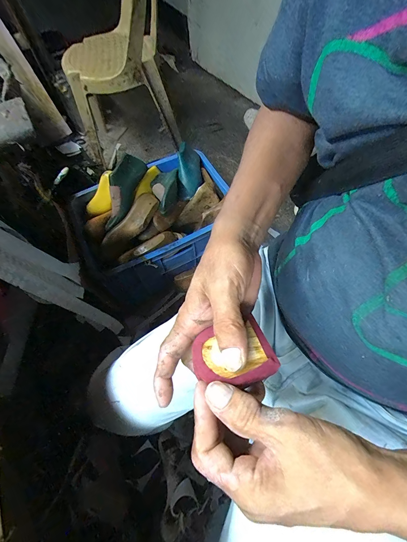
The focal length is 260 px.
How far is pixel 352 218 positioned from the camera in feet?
0.804

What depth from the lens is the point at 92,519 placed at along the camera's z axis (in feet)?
2.241

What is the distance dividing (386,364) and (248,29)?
1808mm

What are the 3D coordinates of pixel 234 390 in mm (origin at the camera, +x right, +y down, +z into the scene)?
(23, 90, 194)

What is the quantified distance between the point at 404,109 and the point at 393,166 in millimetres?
43

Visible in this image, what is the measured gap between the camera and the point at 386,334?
223 mm

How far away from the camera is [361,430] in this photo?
27.8 centimetres

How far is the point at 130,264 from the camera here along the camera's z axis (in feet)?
2.508

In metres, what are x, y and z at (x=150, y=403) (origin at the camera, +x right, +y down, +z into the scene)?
(-0.067, 0.167, 0.325)

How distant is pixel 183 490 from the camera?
26.48 inches

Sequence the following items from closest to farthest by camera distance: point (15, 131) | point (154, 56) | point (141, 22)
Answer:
1. point (15, 131)
2. point (141, 22)
3. point (154, 56)

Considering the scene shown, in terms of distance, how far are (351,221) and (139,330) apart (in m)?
0.786

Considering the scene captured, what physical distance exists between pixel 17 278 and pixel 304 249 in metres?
0.362

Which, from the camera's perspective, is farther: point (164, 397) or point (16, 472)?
point (16, 472)

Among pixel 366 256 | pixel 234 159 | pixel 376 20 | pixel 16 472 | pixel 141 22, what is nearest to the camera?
pixel 376 20

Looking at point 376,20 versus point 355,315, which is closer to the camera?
point 376,20

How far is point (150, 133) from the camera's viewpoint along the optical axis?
1.386 metres

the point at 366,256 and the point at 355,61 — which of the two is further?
the point at 366,256

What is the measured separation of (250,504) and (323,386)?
0.212 meters

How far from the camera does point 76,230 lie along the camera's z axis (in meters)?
0.843

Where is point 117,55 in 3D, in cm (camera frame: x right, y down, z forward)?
(-36.6, -91.6, 109.9)

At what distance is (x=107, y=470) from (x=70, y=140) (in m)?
1.475

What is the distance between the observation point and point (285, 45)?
0.847 feet
